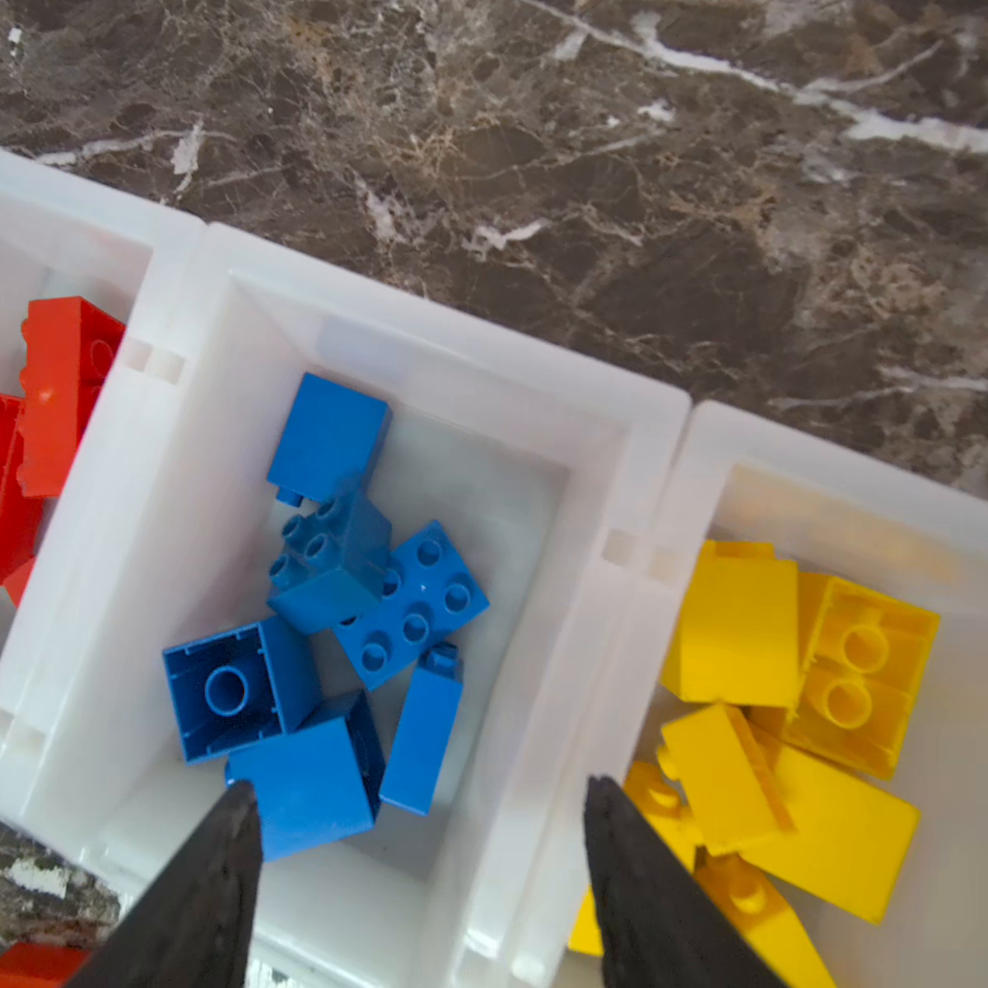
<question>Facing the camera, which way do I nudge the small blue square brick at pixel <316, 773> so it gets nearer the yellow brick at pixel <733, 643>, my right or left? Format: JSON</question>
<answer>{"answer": "left"}</answer>
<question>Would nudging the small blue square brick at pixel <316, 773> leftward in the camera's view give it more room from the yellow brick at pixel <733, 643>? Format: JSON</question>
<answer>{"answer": "yes"}</answer>
